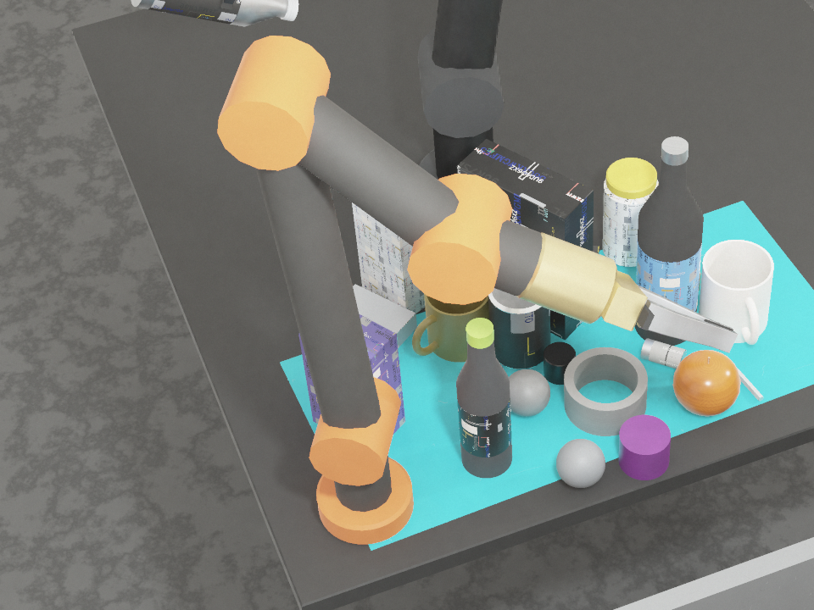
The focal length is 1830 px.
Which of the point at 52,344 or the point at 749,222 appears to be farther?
the point at 52,344

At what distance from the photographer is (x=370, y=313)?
7.502ft

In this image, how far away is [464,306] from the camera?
7.540ft

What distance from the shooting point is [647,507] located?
2.860 meters

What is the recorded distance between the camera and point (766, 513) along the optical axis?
2837 millimetres

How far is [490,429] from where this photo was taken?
2069mm

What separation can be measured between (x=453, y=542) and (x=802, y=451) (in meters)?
1.015

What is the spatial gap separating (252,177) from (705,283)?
664 millimetres

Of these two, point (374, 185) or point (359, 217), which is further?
point (359, 217)

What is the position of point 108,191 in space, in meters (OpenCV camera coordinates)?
(-0.559, -0.212, 3.427)

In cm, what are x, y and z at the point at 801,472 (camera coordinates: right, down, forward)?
(62.3, 26.4, 288.6)

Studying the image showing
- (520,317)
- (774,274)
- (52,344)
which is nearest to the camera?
(520,317)

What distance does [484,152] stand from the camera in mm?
2199

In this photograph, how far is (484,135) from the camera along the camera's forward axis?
7.722ft

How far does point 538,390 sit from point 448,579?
71.9cm

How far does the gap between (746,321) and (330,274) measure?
0.650 m

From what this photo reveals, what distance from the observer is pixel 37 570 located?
2855 mm

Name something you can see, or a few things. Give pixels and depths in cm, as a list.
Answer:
- ball (528,392): 215.4 cm
- cylinder (644,447): 209.1 cm
